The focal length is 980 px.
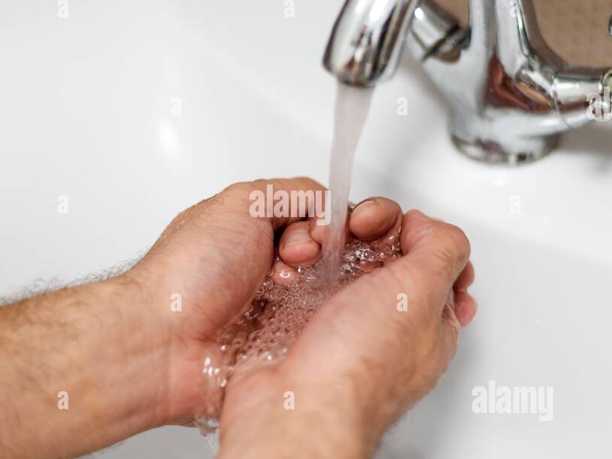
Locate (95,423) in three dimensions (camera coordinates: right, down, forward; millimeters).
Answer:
(-120, 111, 554)

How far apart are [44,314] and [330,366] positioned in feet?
0.60

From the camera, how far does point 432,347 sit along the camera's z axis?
54 centimetres

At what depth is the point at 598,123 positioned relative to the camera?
66 cm

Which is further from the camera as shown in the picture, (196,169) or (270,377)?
(196,169)

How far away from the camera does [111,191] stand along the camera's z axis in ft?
2.36

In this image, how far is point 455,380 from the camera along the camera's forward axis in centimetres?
64

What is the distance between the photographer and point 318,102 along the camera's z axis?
69 cm

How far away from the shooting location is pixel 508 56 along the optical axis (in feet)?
1.93

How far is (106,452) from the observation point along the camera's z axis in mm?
647

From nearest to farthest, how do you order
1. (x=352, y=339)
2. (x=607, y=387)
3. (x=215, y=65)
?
(x=352, y=339) < (x=607, y=387) < (x=215, y=65)

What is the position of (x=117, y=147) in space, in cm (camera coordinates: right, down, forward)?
(-14, -6, 73)

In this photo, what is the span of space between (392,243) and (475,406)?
0.12m

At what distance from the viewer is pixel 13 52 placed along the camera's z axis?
728 millimetres

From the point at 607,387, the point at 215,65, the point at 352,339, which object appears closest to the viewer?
the point at 352,339

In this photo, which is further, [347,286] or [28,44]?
[28,44]

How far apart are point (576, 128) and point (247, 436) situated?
1.01 ft

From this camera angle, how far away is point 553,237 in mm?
612

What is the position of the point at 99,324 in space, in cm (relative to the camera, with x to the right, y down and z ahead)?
(-12, 6, 56)

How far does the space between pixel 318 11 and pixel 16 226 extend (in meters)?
0.28

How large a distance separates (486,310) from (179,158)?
26cm

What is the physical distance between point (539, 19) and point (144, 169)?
12.0 inches

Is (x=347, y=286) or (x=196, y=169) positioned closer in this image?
(x=347, y=286)
